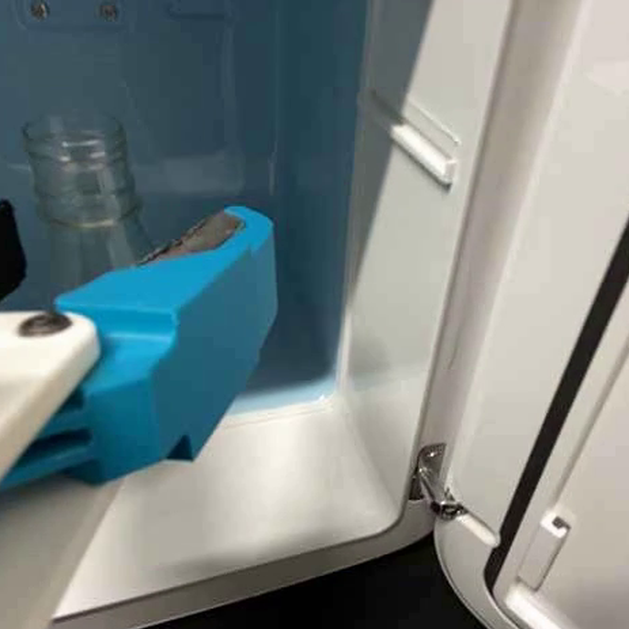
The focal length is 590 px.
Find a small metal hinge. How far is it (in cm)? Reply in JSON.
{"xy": [428, 488], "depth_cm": 23.3}
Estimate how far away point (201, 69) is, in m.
0.306
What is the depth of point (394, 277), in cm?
21.6
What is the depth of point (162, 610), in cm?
23.5
